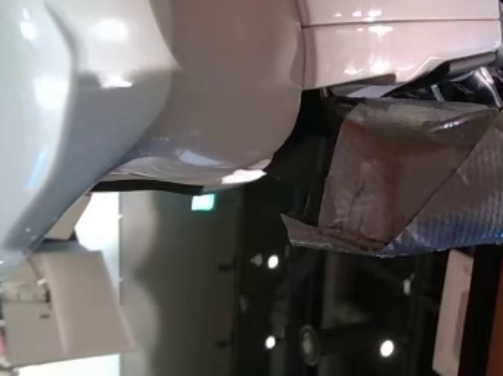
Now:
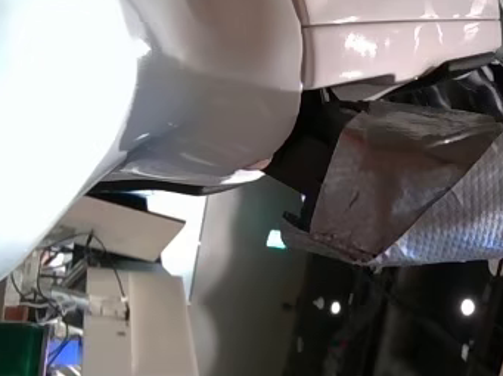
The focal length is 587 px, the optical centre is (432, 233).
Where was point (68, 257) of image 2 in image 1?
out of view
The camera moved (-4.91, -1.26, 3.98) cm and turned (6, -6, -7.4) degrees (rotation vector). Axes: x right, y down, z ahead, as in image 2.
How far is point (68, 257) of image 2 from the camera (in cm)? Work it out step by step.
Match in image 1: out of view, so can't triangulate
Estimated depth: about 188.9 cm
